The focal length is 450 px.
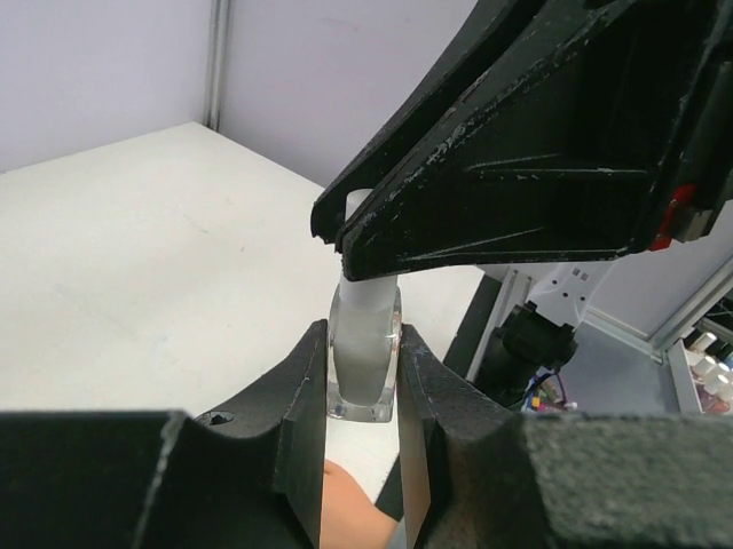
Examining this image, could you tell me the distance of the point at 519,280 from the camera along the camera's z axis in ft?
2.760

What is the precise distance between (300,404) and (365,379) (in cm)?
5.1

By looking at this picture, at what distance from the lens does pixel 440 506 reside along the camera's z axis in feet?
0.208

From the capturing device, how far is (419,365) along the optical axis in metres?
0.108

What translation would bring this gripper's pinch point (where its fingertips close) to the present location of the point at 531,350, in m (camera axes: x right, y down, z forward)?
(0.196, 0.065, 0.386)

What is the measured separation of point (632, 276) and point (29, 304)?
900 mm

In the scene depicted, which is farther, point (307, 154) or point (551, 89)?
point (307, 154)

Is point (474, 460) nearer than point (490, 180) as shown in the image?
Yes

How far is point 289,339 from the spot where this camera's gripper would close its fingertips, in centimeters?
43.9

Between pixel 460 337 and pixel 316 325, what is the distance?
21.95 inches

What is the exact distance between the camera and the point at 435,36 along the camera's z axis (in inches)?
29.45

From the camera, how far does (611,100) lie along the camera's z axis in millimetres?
108

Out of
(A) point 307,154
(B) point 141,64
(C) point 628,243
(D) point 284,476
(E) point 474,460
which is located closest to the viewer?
(E) point 474,460

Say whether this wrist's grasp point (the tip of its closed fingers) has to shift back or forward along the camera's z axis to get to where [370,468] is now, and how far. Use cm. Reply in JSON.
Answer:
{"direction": "forward", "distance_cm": 32.8}

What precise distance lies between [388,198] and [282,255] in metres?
0.604

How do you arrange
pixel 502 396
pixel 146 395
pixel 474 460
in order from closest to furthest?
pixel 474 460
pixel 146 395
pixel 502 396

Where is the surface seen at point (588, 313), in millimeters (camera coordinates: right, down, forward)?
(410, 61, 837)

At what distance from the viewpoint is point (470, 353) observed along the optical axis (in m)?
0.658

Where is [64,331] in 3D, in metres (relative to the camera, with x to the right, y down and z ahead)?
(-0.331, 0.054, 0.485)

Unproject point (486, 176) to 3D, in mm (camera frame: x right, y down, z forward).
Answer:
(28, -25, 107)

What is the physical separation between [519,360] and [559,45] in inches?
20.30

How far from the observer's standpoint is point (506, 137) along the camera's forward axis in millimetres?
103

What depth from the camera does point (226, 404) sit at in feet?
0.282

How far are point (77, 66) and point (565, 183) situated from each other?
32.13 inches

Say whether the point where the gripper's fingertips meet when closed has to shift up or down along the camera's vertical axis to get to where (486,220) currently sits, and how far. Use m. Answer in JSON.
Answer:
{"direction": "up", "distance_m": 0.033}

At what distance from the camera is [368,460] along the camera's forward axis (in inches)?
19.04

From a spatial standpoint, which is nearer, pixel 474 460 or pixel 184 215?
pixel 474 460
